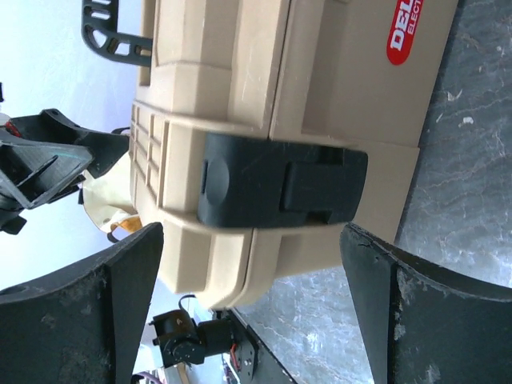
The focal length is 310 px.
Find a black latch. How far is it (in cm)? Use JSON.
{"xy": [258, 183], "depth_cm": 16.9}
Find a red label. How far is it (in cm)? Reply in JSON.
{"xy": [395, 50], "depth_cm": 22.2}
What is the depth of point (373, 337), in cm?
11.1
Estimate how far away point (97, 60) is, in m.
0.693
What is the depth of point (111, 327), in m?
0.096
